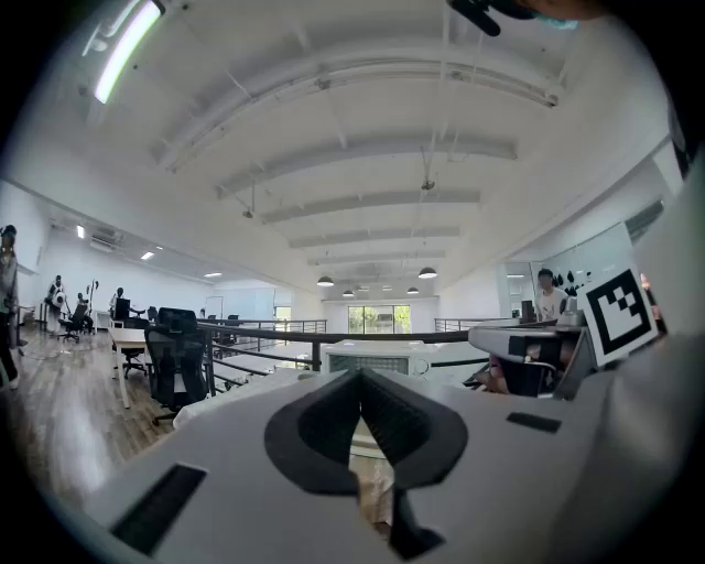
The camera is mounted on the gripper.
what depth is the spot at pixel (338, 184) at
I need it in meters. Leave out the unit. 3.040
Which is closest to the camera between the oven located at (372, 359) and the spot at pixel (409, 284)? oven located at (372, 359)
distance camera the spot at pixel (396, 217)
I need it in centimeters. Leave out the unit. 402.1
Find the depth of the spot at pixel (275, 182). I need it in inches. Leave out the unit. 110.0
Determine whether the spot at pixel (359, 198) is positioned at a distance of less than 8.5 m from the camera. yes
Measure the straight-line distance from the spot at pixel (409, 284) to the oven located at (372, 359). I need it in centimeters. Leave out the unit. 609.4
